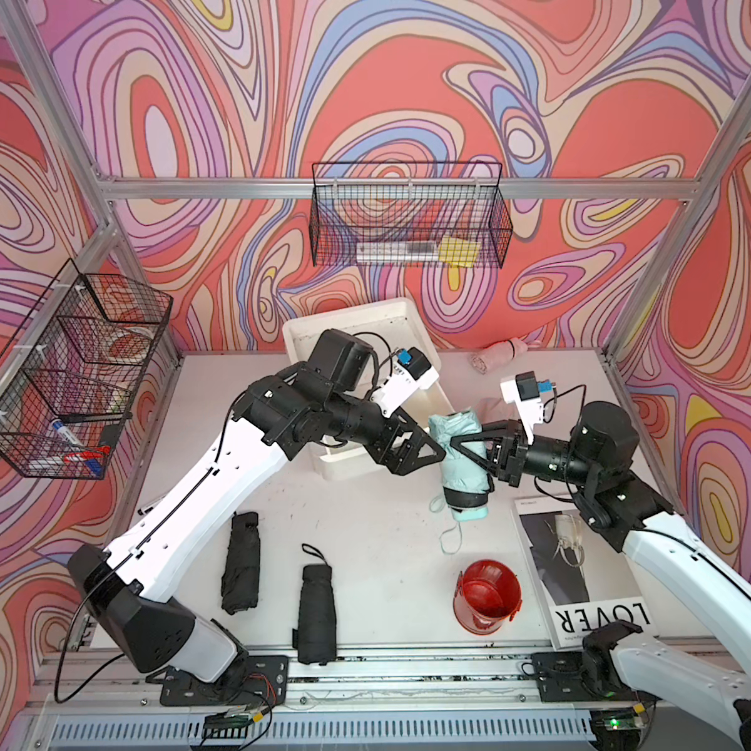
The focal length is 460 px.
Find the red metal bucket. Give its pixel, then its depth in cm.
(488, 593), 82.1 cm
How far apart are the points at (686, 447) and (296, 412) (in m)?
0.913
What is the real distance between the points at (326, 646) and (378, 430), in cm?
42.6
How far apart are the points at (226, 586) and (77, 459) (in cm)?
33.4
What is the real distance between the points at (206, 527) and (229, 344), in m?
0.885
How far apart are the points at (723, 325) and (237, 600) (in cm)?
103.2
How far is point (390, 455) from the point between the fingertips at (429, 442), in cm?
10.1
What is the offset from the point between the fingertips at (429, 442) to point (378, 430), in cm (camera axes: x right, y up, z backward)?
-7.3, 2.4, 7.5
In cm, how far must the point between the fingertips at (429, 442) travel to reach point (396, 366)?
13.5
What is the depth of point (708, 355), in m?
0.912
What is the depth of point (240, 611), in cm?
80.9
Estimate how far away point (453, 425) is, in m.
0.641
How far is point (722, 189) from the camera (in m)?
0.883
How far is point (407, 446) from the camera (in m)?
0.570
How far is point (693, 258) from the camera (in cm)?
96.8
